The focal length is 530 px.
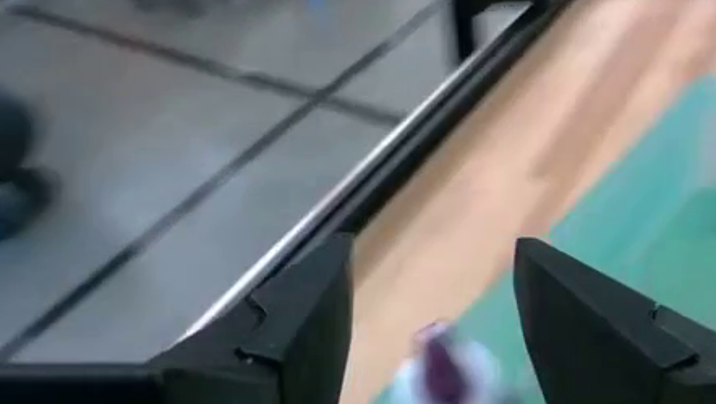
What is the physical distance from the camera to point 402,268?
0.993 feet

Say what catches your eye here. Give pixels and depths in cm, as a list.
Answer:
- small purple-topped bottle (441,386): 13.7 cm

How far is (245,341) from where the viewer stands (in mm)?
65

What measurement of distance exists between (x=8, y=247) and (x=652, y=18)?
215.1 centimetres

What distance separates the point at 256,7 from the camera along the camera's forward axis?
3158mm

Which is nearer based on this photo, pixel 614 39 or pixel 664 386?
pixel 664 386

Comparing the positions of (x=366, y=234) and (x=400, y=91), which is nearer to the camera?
(x=366, y=234)

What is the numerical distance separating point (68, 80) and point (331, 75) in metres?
1.583

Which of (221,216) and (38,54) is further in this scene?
(38,54)

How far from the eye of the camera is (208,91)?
2473 millimetres

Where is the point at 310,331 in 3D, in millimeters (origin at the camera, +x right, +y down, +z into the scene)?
(-6, 16, 68)

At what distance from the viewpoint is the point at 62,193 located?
2113mm

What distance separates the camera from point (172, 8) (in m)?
3.468

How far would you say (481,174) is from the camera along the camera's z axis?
1.123ft

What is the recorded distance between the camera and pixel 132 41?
3.235m

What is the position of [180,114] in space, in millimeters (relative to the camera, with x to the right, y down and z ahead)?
(-783, -391, 2372)

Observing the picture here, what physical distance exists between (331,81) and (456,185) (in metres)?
1.989

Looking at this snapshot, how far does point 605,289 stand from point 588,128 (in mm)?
301
